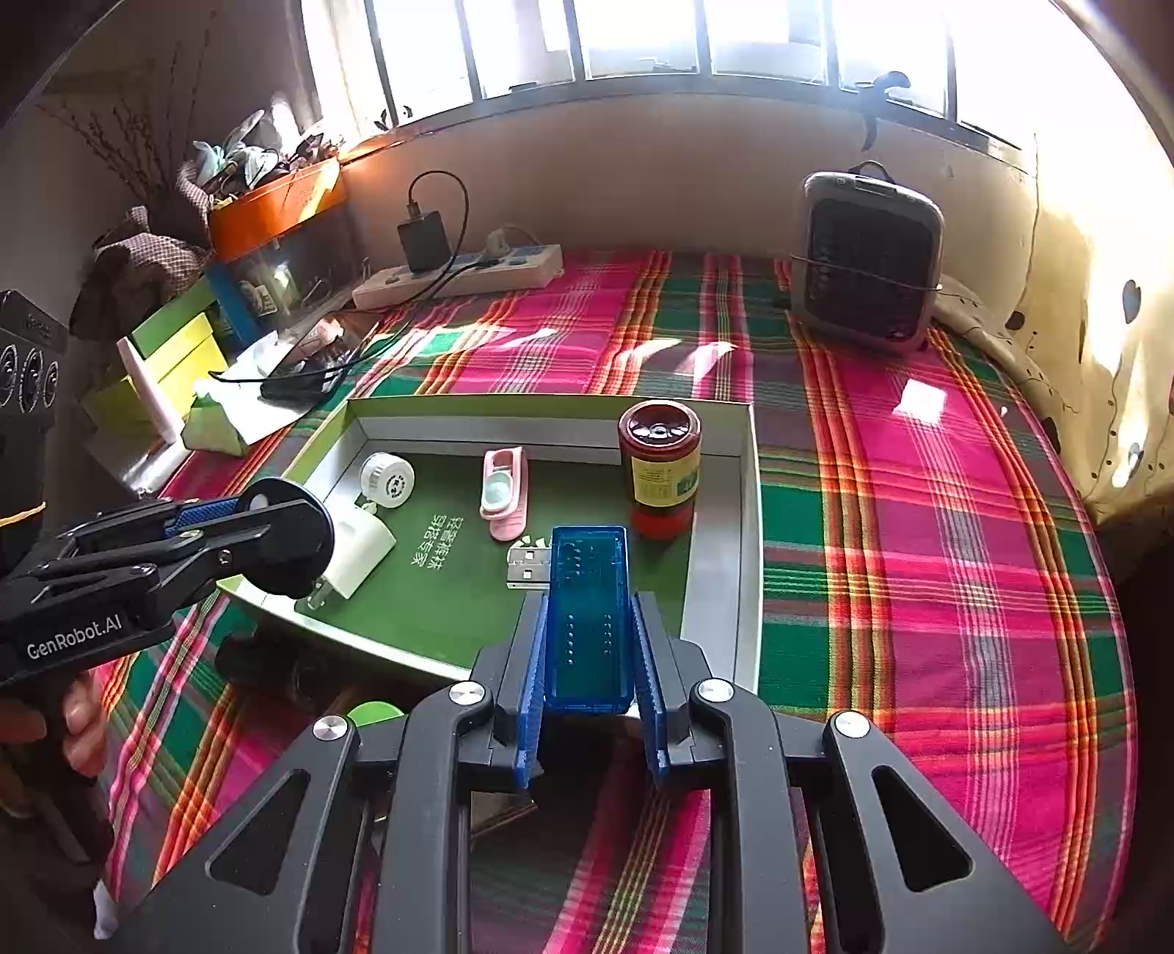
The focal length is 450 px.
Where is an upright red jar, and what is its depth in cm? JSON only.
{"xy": [658, 467], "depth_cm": 16.3}
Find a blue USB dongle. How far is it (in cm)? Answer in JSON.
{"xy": [588, 610], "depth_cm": 12.0}
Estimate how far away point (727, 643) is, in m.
0.162
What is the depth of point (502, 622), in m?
0.182
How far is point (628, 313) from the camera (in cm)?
36.0
